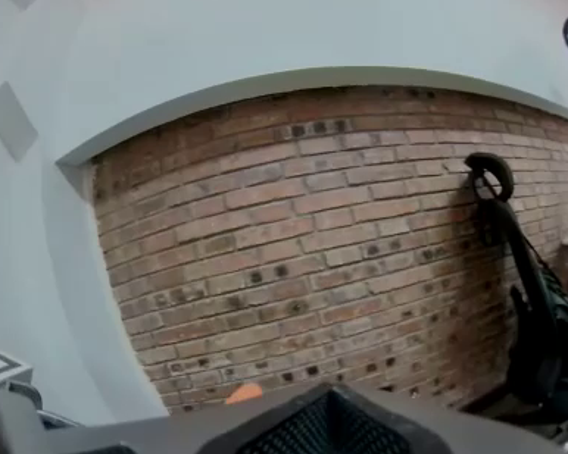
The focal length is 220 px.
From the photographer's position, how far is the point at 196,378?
25.86 inches

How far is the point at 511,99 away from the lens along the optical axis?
62.2 centimetres

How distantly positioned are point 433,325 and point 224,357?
2.453ft

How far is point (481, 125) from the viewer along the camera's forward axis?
2.206 ft

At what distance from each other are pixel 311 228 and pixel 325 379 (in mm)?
518

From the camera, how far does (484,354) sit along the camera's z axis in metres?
0.599

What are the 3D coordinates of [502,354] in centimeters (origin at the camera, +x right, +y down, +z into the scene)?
(98.0, 55.5, 59.0)

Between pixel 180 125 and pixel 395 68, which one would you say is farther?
pixel 180 125

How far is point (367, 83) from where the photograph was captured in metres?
0.642

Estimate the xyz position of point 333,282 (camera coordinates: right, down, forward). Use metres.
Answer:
(0.149, 0.171, 0.657)

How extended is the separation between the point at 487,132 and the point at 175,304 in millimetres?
1341

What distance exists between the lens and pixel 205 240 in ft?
2.252

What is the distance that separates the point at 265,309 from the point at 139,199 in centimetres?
54.6

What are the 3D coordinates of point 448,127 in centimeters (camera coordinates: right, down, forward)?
(58.4, -40.8, 67.7)

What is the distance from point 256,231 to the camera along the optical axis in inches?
26.78

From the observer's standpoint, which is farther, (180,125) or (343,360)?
(180,125)

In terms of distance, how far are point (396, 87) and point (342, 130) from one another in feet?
0.940

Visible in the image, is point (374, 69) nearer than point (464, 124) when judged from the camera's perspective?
Yes

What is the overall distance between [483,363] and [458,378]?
148 mm

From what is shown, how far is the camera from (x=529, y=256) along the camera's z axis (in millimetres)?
321

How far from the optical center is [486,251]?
633 millimetres
